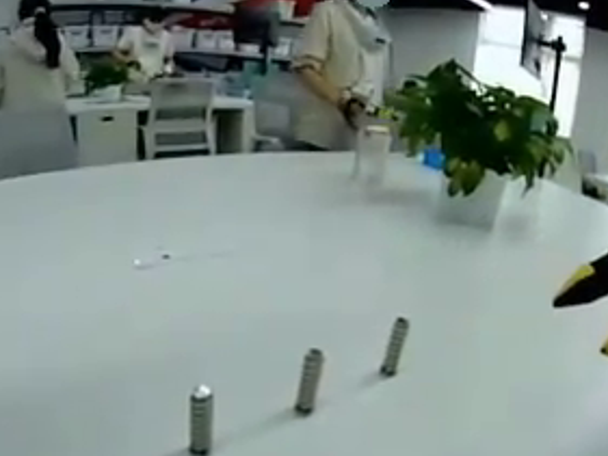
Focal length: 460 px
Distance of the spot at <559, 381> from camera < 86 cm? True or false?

true

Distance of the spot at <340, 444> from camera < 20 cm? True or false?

false

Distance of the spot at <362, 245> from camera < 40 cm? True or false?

false

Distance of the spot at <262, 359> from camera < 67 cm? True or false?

true

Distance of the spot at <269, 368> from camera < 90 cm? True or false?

true

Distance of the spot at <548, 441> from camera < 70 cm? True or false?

true

